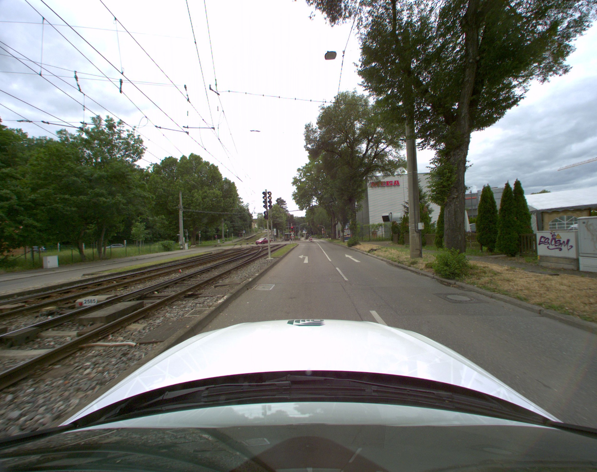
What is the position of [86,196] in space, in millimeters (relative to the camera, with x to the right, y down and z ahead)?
(-18609, -3222, 19256)

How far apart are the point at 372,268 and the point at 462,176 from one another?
4.74 metres

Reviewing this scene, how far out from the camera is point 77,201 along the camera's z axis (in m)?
20.9

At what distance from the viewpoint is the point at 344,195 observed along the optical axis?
79.8 ft

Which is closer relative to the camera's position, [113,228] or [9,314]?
[9,314]

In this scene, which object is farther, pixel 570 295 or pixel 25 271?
pixel 25 271

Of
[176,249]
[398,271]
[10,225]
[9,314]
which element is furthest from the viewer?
[176,249]

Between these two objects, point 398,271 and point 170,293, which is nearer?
point 170,293

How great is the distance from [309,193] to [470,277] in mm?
46609

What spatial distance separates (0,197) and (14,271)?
516 centimetres

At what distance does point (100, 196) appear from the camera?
20.0 meters

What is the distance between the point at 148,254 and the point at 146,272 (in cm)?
2432

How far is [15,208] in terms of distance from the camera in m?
16.0

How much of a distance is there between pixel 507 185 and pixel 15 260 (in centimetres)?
3170

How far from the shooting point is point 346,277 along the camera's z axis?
7826 mm

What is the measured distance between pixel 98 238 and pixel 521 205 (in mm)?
34577

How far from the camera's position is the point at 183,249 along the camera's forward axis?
136 ft

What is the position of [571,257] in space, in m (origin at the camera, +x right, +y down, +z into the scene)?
(8.44, 0.70, 7.03)

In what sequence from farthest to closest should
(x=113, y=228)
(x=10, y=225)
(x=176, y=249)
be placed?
(x=176, y=249)
(x=113, y=228)
(x=10, y=225)

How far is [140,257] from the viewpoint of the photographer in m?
26.0

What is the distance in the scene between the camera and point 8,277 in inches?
532

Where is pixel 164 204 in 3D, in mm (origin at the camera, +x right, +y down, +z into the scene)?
(-30807, -6649, 49785)

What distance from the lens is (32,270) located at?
54.8ft
